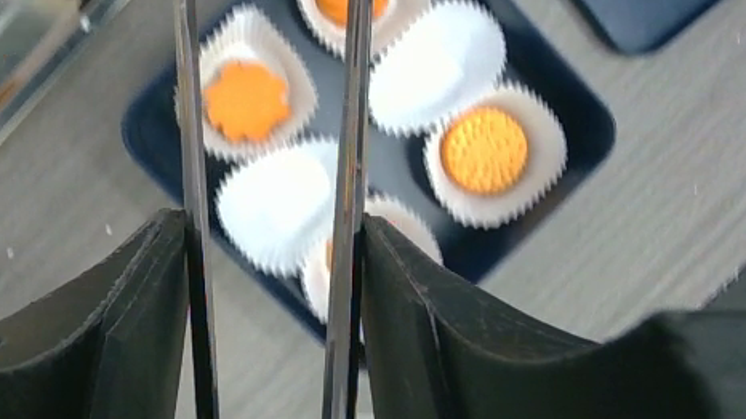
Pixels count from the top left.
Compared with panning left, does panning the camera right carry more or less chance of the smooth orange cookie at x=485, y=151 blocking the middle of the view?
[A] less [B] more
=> [B] more
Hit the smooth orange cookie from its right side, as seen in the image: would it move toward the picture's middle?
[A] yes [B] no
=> [A] yes
